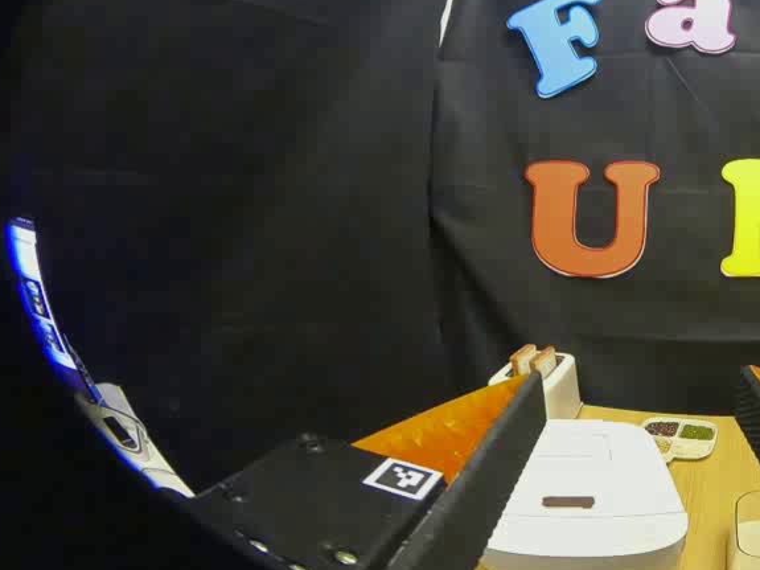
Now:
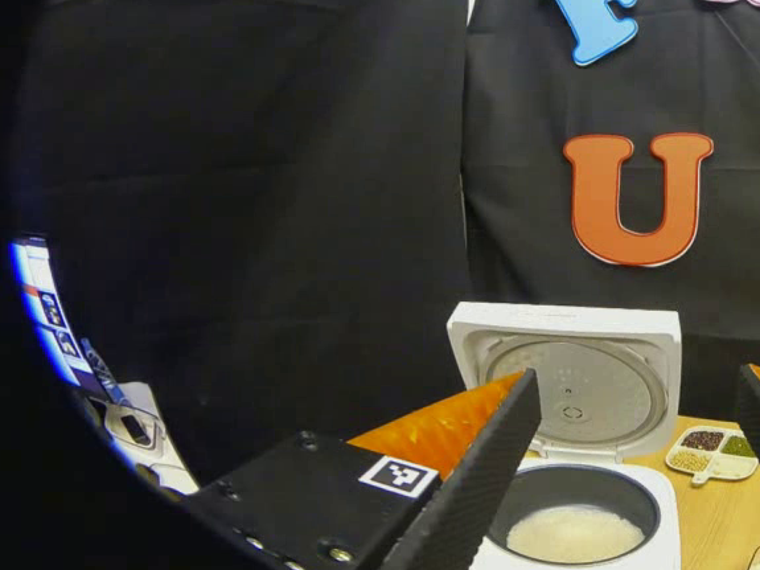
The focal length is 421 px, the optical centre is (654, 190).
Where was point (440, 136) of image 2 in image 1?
[410, 155]
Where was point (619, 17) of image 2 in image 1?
[580, 56]
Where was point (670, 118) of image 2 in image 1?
[622, 147]
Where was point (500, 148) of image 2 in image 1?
[464, 169]
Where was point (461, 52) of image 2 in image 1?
[432, 77]
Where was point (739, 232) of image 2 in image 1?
[681, 246]
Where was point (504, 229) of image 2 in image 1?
[466, 243]
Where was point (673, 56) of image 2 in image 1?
[626, 93]
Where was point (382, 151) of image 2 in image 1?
[359, 165]
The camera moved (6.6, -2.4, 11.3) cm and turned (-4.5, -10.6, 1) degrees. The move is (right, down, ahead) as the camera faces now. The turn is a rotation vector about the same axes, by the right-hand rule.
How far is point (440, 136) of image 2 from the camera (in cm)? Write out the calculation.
In image 1: (410, 155)
Lens distortion: too large to triangulate
Depth by eye ≈ 84.0 cm
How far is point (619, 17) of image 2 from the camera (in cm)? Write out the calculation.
In image 1: (580, 56)
Lens distortion: too large to triangulate
Depth by eye ≈ 83.7 cm
